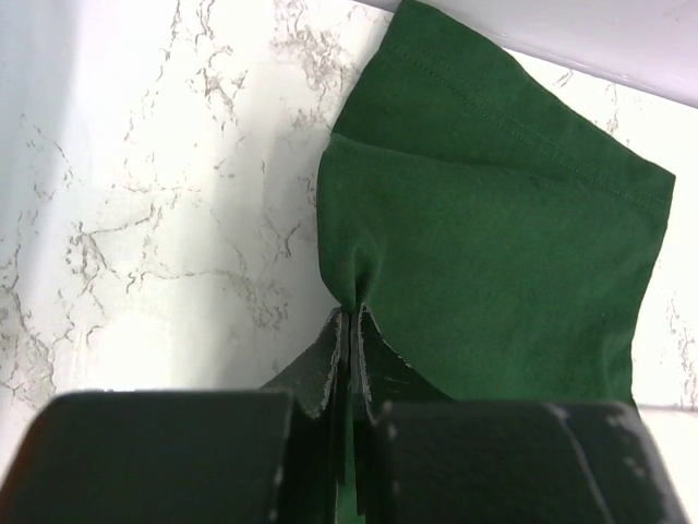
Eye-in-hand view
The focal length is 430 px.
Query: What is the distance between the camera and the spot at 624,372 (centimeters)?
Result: The camera is 22.2 centimeters from the spot at 624,372.
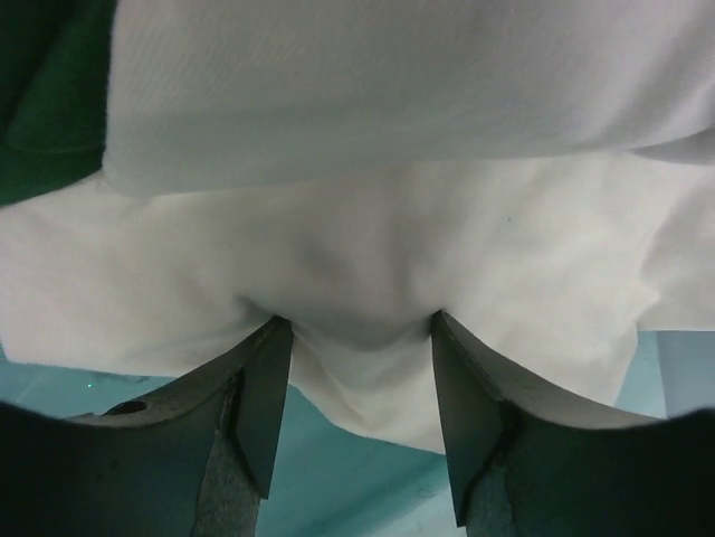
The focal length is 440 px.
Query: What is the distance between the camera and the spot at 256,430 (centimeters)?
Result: The camera is 10.2 centimeters from the spot at 256,430.
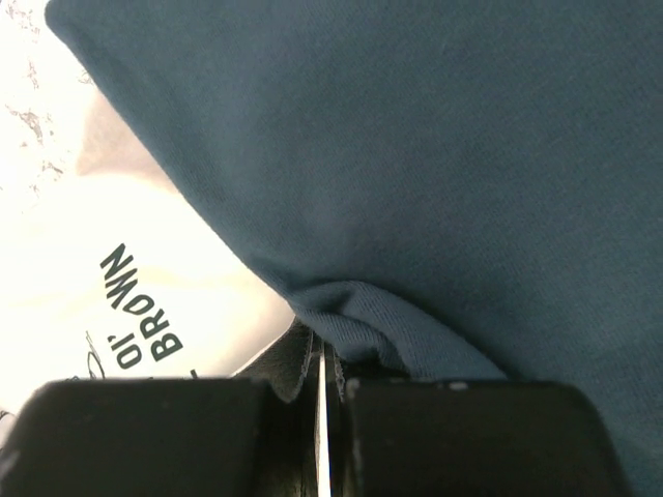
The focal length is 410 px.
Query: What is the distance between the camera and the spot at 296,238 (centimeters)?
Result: The camera is 9.0 centimeters from the spot at 296,238.
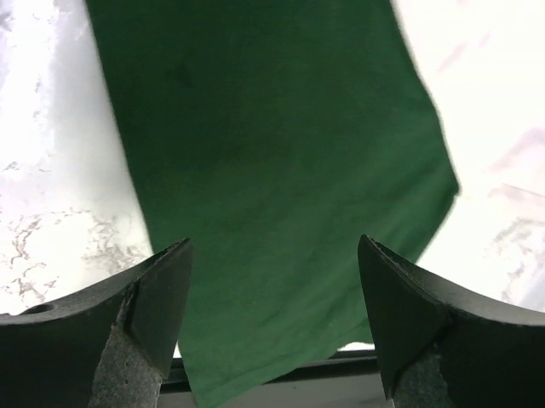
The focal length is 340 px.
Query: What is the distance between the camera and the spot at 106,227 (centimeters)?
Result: The camera is 16.3 centimeters from the spot at 106,227.
